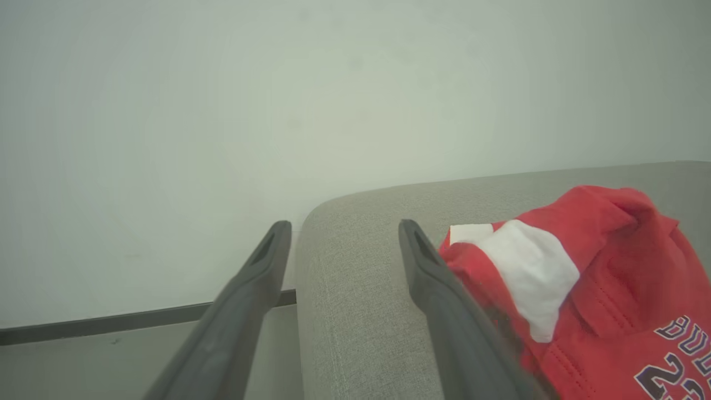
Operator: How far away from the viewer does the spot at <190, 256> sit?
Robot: 577 millimeters or so.
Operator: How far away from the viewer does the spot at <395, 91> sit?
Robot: 470 millimeters or so.
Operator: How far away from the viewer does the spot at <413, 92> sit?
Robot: 475 millimeters or so.
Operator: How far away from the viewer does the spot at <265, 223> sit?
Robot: 565 millimeters or so.
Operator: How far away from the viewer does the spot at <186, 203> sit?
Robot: 513 millimeters or so.
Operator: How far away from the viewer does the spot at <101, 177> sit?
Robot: 459 millimeters or so.
